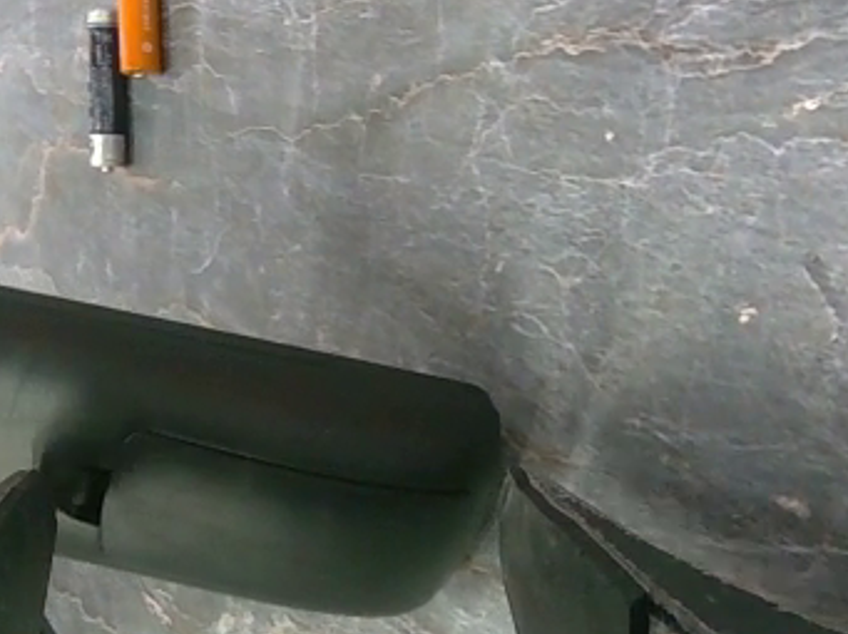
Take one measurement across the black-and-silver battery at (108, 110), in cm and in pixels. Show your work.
Actual size ≈ 4.1 cm
Endpoints: (108, 11), (108, 167)
Apparent size = 167 − 11 = 156 px
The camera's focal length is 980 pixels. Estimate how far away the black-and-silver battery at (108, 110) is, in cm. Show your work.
Distance = focal length × actual size / apparent size = 980 × 4.1 / 156 = 25.8 cm
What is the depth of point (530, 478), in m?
0.138
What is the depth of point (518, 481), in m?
0.139
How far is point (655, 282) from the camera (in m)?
0.140
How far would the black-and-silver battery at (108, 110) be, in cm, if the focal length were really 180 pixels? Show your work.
Distance = focal length × actual size / apparent size = 180 × 4.1 / 156 = 4.7 cm
